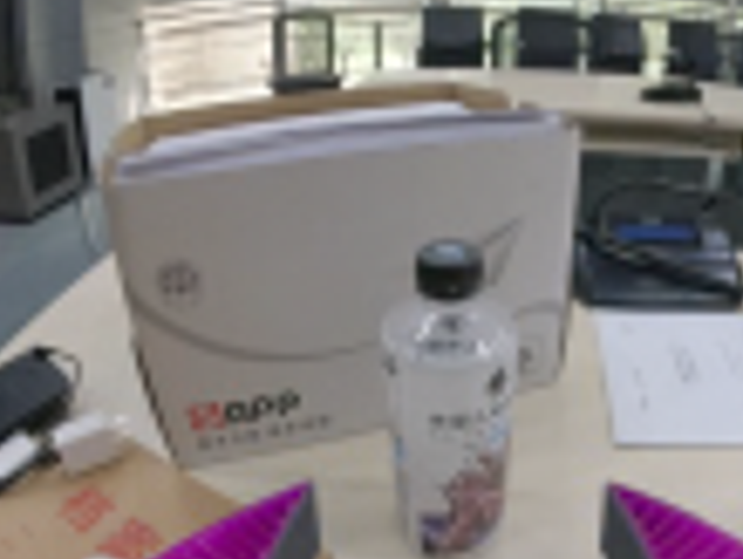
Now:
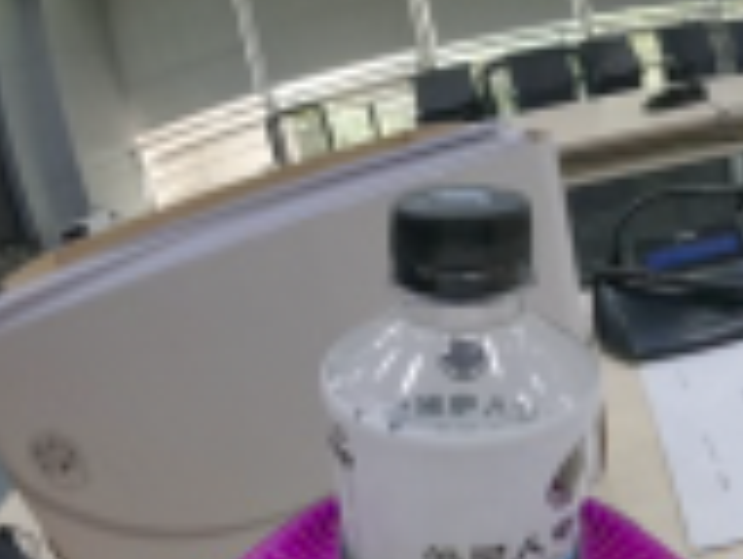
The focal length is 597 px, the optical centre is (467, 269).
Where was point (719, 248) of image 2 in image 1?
[676, 236]
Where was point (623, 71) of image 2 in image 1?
[627, 53]
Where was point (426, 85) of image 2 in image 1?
[434, 18]
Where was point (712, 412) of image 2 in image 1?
[644, 355]
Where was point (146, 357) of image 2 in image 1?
[278, 217]
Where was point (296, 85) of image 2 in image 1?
out of view
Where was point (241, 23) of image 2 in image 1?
out of view
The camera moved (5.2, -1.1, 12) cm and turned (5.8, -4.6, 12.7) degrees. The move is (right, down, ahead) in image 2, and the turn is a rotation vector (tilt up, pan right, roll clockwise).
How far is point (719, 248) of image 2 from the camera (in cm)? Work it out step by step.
Same point in image 1: (676, 236)
Lens distortion: too large to triangulate
Depth by eye ≈ 51.9 cm
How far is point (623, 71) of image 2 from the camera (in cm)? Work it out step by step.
Same point in image 1: (627, 53)
Lens distortion: too large to triangulate
Depth by eye ≈ 474.7 cm
